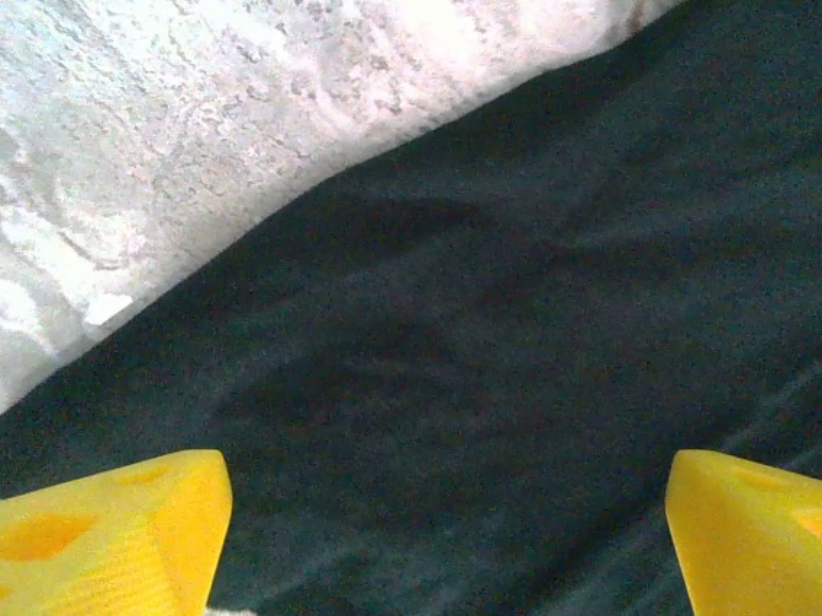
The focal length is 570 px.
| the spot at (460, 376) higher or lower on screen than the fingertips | higher |
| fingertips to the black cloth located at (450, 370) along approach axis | 2.2 inches |
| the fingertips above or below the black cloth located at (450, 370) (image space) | below |
